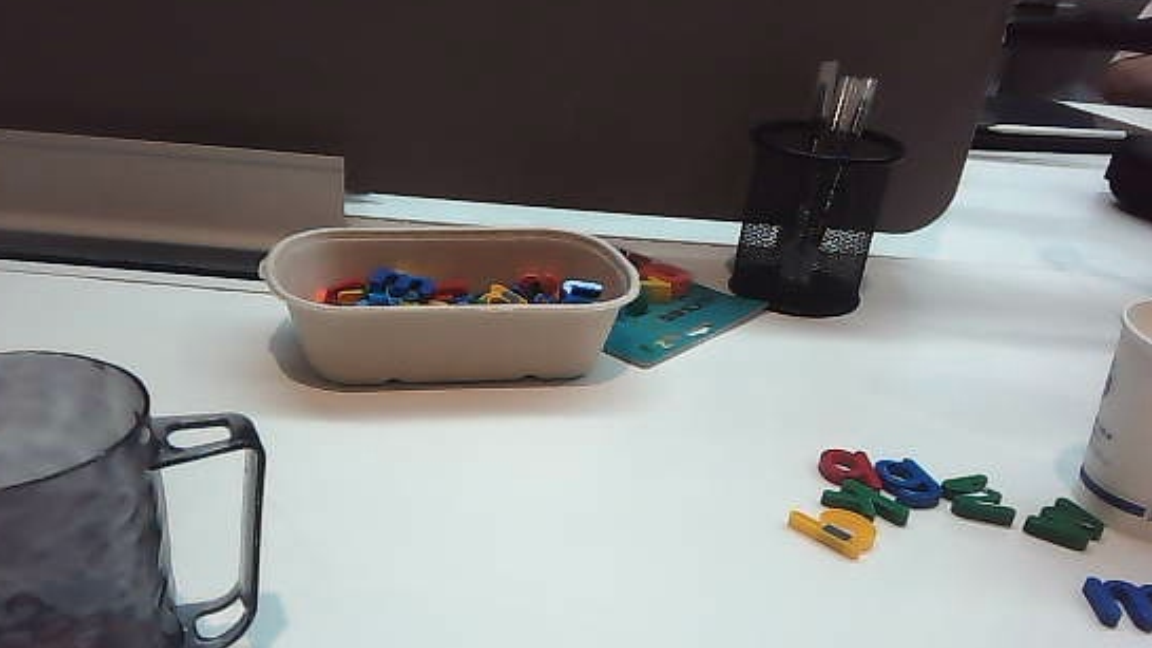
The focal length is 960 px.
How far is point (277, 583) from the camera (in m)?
0.346
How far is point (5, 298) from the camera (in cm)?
54.0
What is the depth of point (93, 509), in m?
0.235
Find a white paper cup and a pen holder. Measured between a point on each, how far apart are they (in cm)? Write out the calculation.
White paper cup: at (1134, 473), depth ≈ 39.8 cm
Pen holder: at (815, 197), depth ≈ 56.6 cm
Offset across the image ≈ 17.9 cm
Depth offset = 56.6 − 39.8 = 16.8 cm
Straight-line distance = √(offset across the image² + depth offset²) = √(17.9² + 16.8²) = 24.5 cm
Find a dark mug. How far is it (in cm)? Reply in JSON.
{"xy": [3, 505], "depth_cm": 21.9}
